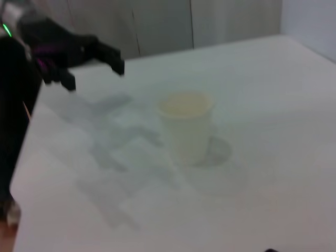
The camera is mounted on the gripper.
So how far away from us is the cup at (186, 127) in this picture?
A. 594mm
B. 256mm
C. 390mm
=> C. 390mm
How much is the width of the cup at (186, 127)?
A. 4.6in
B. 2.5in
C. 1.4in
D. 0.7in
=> B. 2.5in
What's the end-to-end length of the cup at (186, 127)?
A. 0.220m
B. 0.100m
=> B. 0.100m
